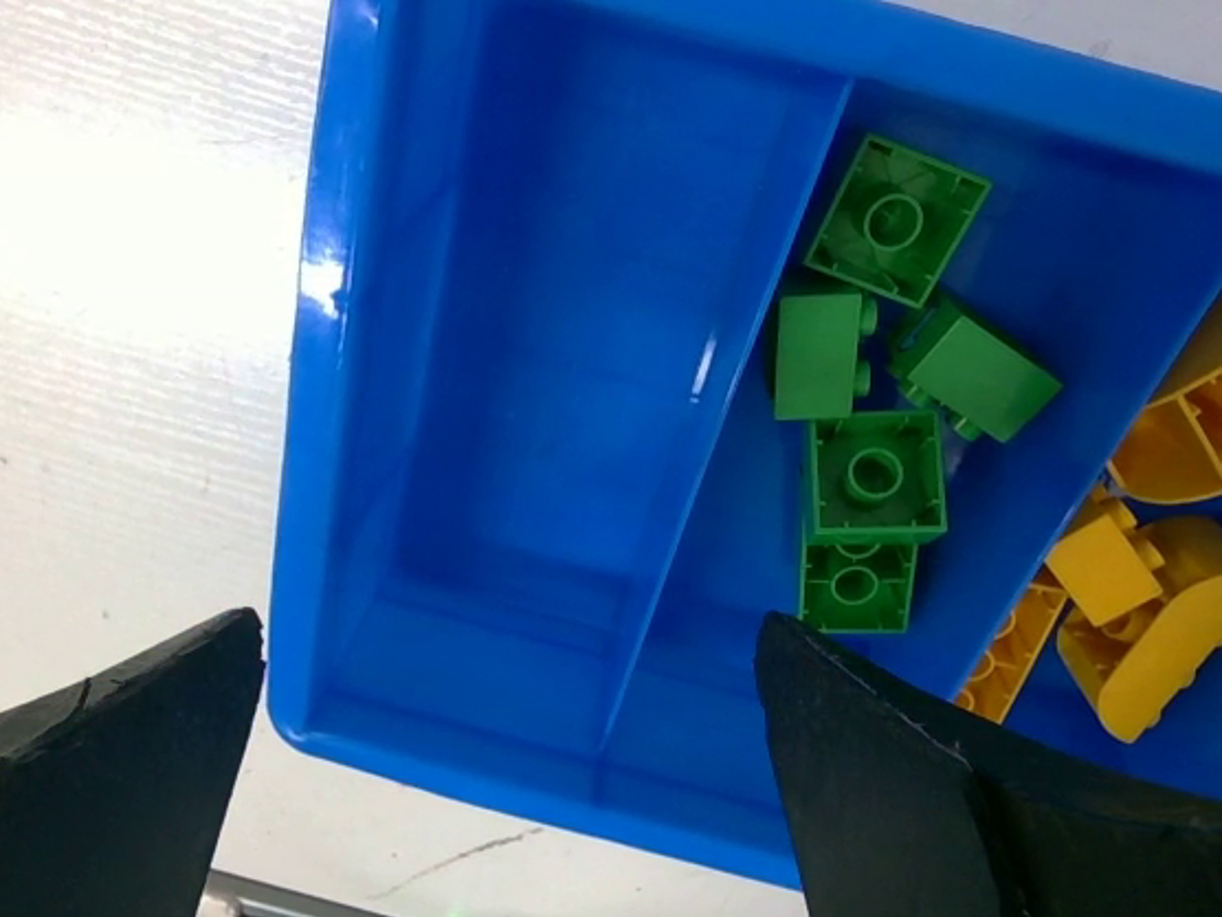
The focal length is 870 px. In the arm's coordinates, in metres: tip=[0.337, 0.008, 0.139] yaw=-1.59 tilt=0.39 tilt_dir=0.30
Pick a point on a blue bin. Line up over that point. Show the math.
Blue bin: at (541, 506)
Going straight down, the gripper lands at: (578, 383)
Offset right in the picture ≈ -0.011 m
Offset up in the picture ≈ -0.042 m
Picture right, in the arm's axes = (cos(yaw), sin(yaw)) = (cos(-1.59), sin(-1.59)) = (-0.019, -1.000)
Picture up, in the arm's axes = (-sin(yaw), cos(yaw)) = (1.000, -0.019)
Move = offset right * picture right + offset up * picture up = -0.011 * (-0.019, -1.000) + (-0.042) * (1.000, -0.019) = (-0.042, 0.012) m
Goal = tip + move = (0.337, 0.008) + (-0.042, 0.012) = (0.295, 0.020) m
Distance to move = sqrt((-0.042)^2 + 0.012^2) = 0.044 m
Lined up already (within 0.02 m)? 0.044 >= 0.02, so no
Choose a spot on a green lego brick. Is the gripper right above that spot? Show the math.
Green lego brick: at (902, 214)
Going straight down, the gripper lands at: (578, 383)
Offset right in the picture ≈ 0.079 m
Offset up in the picture ≈ 0.054 m
Picture right, in the arm's axes = (cos(yaw), sin(yaw)) = (cos(-1.59), sin(-1.59)) = (-0.019, -1.000)
Picture up, in the arm's axes = (-sin(yaw), cos(yaw)) = (1.000, -0.019)
Move = offset right * picture right + offset up * picture up = 0.079 * (-0.019, -1.000) + 0.054 * (1.000, -0.019) = (0.052, -0.080) m
Goal = tip + move = (0.337, 0.008) + (0.052, -0.080) = (0.389, -0.072) m
Distance to move = sqrt(0.052^2 + (-0.080)^2) = 0.095 m
Lined up (within 0.02 m)? 0.095 >= 0.02, so no
